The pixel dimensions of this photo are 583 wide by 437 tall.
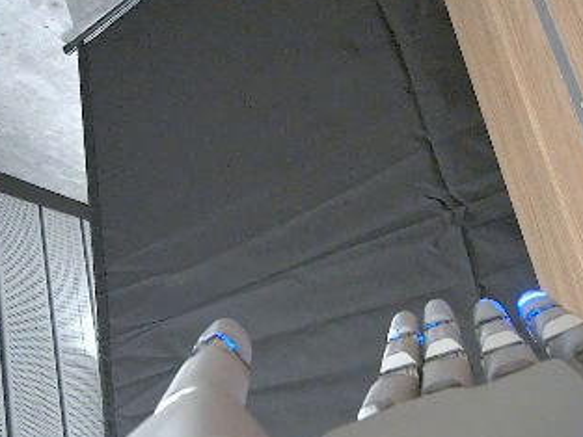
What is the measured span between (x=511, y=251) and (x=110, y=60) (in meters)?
1.02

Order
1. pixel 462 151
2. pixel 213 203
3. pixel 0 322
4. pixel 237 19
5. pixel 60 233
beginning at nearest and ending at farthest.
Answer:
pixel 462 151
pixel 213 203
pixel 237 19
pixel 0 322
pixel 60 233

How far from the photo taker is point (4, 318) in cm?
148.7

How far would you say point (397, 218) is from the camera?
67.6cm

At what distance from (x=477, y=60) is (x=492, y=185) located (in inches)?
7.00

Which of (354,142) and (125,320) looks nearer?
(354,142)

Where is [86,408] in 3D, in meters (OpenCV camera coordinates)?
(-0.788, 0.685, 1.610)

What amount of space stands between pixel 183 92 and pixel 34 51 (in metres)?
0.55

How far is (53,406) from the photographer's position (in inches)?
59.24

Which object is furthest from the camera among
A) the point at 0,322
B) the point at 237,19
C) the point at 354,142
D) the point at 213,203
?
the point at 0,322

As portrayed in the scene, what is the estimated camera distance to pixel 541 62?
0.33 metres

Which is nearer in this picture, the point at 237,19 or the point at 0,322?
the point at 237,19

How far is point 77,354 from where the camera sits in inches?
65.78

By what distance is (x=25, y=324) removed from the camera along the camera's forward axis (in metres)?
1.54

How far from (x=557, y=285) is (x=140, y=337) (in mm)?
774

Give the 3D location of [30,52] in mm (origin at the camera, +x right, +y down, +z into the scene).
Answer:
(-689, -394, 1264)

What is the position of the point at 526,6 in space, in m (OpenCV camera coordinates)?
(0.188, -0.153, 0.336)

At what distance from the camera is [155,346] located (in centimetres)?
85.1

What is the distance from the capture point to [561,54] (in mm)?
291

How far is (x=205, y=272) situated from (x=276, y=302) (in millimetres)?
173

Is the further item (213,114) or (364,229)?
(213,114)

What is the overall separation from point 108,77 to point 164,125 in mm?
245

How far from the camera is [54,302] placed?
1674 mm
